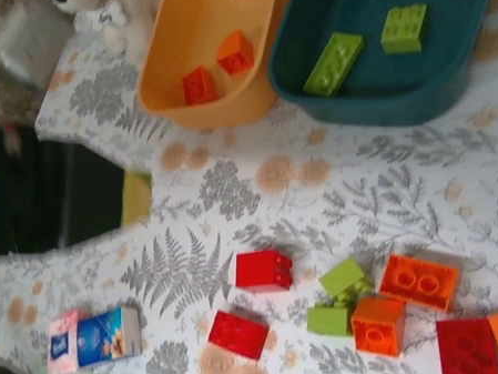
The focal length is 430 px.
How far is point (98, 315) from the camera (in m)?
0.486
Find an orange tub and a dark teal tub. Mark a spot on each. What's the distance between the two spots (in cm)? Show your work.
Orange tub: at (201, 11), depth: about 55.5 cm
Dark teal tub: at (367, 0), depth: about 42.6 cm
Gap in the image plane: about 17.5 cm
Depth gap = 55.5 - 42.6 = 12.9 cm
Distance = sqrt(gap in the image plane^2 + depth gap^2) = sqrt(17.5^2 + 12.9^2) = 21.7 cm
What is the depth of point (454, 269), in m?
0.299
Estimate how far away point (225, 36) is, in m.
0.530
